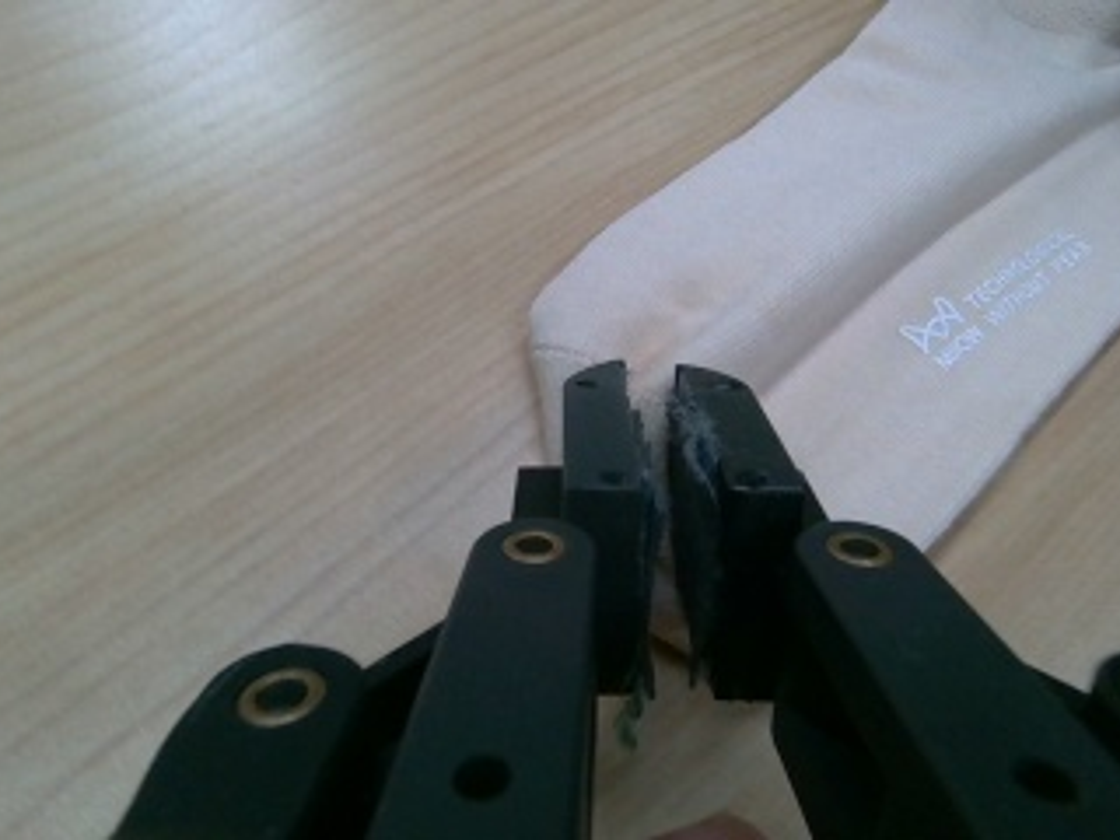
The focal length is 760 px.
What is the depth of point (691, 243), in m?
0.118
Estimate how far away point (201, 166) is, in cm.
13.6
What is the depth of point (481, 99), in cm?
14.8
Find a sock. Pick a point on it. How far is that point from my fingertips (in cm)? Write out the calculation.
Where the fingertips would meet: pixel (639, 470), depth ≈ 11.4 cm
Sock: pixel (911, 250), depth ≈ 12.5 cm
Forward = object depth - fingertip depth = 12.5 - 11.4 = 1.1 cm
Right of the fingertips ≈ 4.6 cm
Down from the fingertips ≈ -3.6 cm
Straight-line distance = √(forward² + right² + down²) = √(1.1² + 4.6² + (-3.6)²) = 5.9 cm
